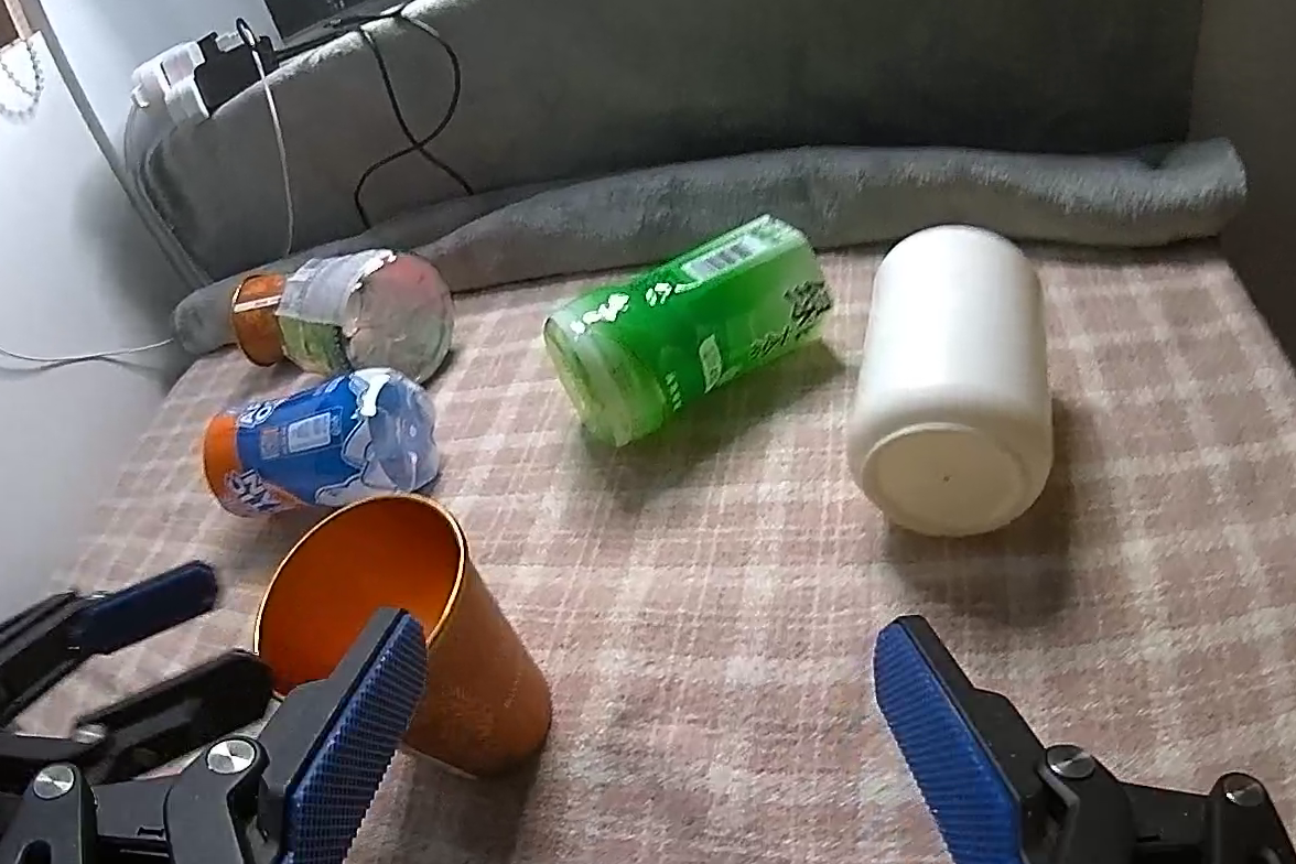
The real-world width of the green bottle near (695, 328) is close to 5.8 centimetres.
The span of the green bottle near (695, 328) along its longest direction is 12.3 centimetres.
For the green-labelled bottle near (343, 317) versus the white jar near (954, 384), the deeper object is the green-labelled bottle.
Depth-wise, of the grey cushion near (751, 64) and the blue-orange bottle near (321, 450), the nearer is the blue-orange bottle.
